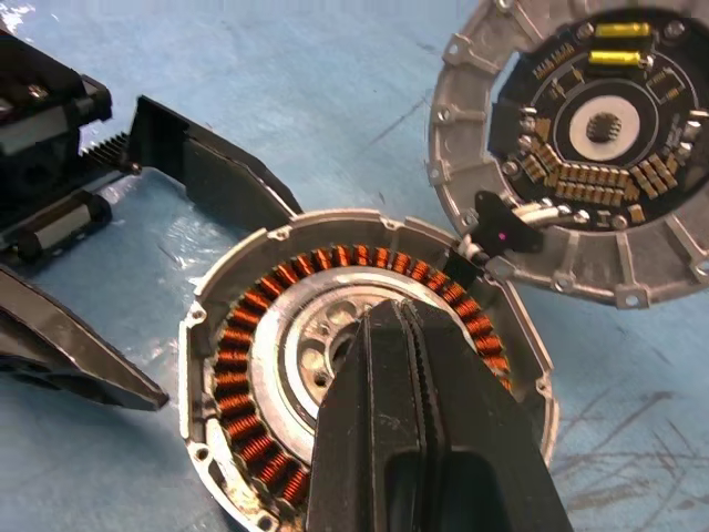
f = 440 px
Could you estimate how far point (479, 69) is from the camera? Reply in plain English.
From the lens, point (479, 69) is about 4.9 inches away.

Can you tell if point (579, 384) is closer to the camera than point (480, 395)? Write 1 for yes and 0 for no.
0

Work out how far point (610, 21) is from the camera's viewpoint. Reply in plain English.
Measured from the camera, point (610, 21) is 4.4 inches away.

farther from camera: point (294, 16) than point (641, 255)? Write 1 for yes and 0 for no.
1

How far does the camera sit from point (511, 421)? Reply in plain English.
From the lens, point (511, 421) is about 2.5 inches away.

